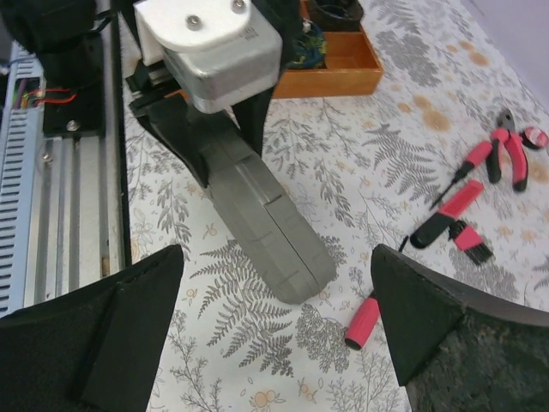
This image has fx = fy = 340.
Would turning the camera left reduce the error in centring the pink handle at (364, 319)?
no
If the picture stays fixed, which way must the frame move to put the pink handle in the centre, right or left?
right
